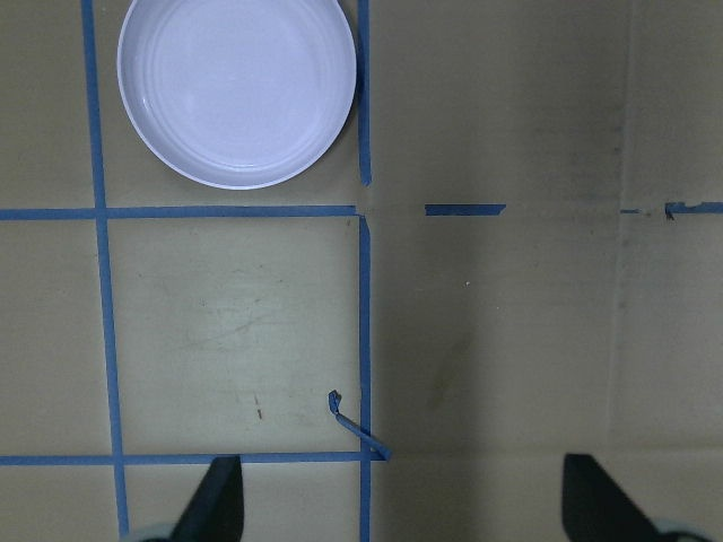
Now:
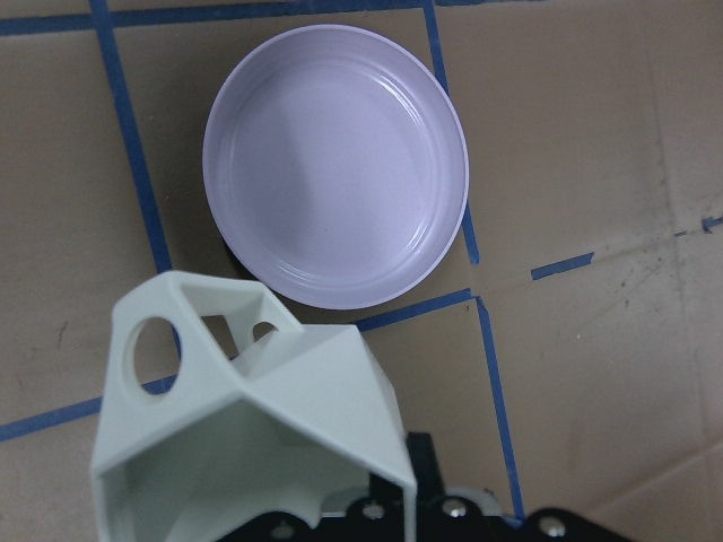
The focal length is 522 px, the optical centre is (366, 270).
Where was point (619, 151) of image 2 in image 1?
[562, 108]
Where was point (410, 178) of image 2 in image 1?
[311, 93]
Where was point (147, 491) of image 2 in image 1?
out of view
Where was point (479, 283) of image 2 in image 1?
[366, 204]
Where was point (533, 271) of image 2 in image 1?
[428, 207]
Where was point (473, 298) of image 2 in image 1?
[357, 216]
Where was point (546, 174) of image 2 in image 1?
[462, 115]
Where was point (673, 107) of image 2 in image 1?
[651, 71]
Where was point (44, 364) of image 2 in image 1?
[8, 174]
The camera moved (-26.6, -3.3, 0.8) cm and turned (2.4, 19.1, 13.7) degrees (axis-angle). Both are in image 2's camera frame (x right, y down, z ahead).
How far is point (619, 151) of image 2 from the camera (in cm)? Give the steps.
Match in image 1: (562, 108)
Lens distortion: small
With the camera's turn undone = (562, 108) rotated by (-2.4, -19.1, -13.7) degrees = (342, 120)
Parallax in x = 342 - 619 = -277 px
Pixels from centre = 342 - 366 = -24 px
Depth = (focal length * move right - pixels from centre * move ahead) / parallax = (522 * (-26.6) - (-24) * 0.8) / (-277) = (-13885.2 - (-19.2)) / (-277) = -13866 / (-277) = 50.1 cm
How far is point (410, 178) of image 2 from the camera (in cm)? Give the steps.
Match in image 1: (311, 93)
Lens distortion: small
With the camera's turn undone = (311, 93) rotated by (-2.4, -19.1, -13.7) degrees = (81, 141)
Parallax in x = 81 - 410 = -329 px
Pixels from centre = 81 - 366 = -285 px
Depth = (focal length * move right - pixels from centre * move ahead) / parallax = (522 * (-26.6) - (-285) * 0.8) / (-329) = (-13885.2 - (-228)) / (-329) = -13657.2 / (-329) = 41.5 cm
